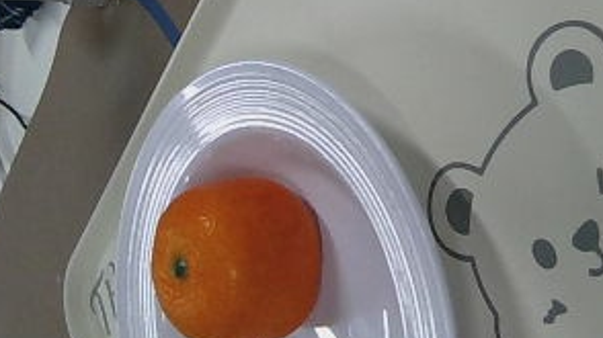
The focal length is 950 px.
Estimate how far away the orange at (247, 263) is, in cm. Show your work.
Physical span ≈ 7.0 cm
Endpoints: (152, 263), (320, 263)
Span in pixels = 320 − 152 = 168 px
Distance = focal length × physical span ÷ span in pixels = 950 × 7.0 ÷ 168 = 39.6 cm
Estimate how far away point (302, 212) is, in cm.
40.2
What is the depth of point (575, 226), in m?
0.313
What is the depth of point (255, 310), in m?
0.376
